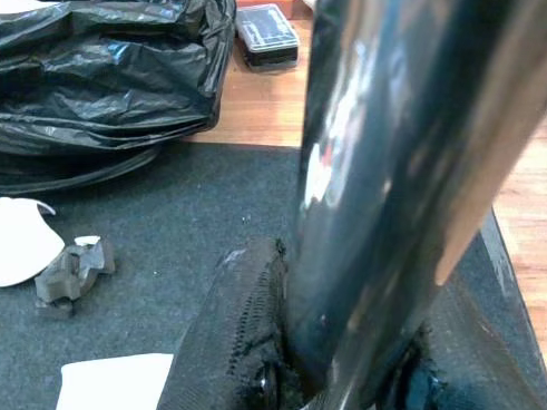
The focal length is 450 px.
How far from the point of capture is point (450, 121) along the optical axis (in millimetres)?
47

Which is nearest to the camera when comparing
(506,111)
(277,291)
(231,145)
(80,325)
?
(506,111)

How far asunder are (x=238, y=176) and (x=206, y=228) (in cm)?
9.2

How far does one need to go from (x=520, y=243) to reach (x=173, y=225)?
0.403 m

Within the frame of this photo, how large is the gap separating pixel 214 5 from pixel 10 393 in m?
0.422

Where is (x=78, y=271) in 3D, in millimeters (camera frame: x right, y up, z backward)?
(-197, -67, -452)

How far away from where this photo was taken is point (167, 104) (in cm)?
49.9

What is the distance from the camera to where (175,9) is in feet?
1.484

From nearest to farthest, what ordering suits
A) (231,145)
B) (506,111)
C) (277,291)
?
(506,111)
(277,291)
(231,145)

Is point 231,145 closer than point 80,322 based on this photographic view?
No

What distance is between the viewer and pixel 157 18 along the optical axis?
44.5 cm

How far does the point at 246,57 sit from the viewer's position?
749 millimetres

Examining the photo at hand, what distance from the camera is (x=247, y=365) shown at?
5.9cm

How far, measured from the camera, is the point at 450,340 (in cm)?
6.2

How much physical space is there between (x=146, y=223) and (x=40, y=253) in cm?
11.6

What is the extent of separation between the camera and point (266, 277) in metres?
0.070

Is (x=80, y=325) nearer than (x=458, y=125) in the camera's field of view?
No

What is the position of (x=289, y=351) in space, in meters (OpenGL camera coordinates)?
(0.002, -0.022, -0.068)

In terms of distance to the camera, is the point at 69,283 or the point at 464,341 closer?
the point at 464,341

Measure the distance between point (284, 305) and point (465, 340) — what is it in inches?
1.00

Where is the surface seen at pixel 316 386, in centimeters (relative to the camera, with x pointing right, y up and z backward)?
(0.7, -2.8, -6.8)

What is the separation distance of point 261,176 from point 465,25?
0.538m

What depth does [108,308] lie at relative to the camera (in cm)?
44.4
